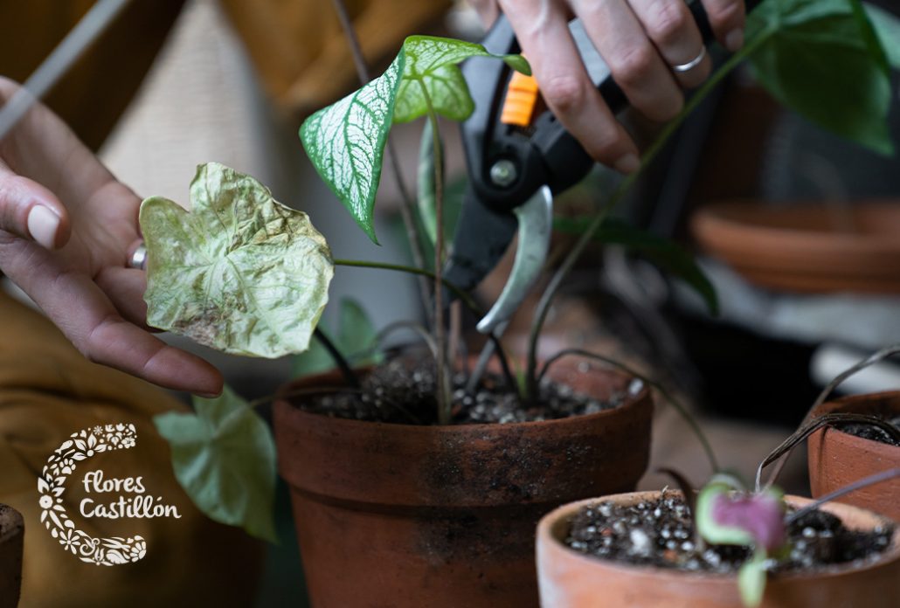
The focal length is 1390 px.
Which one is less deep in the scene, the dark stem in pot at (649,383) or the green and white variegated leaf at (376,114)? Pretty sure it's the green and white variegated leaf.
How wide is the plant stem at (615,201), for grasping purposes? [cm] Probably around 0.4 centimetres.
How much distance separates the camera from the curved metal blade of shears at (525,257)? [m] 0.533 metres or so.
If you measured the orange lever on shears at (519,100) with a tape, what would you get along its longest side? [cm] I'd guess 1.9 centimetres.
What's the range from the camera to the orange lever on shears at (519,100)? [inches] It's roughly 21.0 inches from the lens.
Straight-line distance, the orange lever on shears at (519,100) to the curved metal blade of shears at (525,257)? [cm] Around 6.0 centimetres.
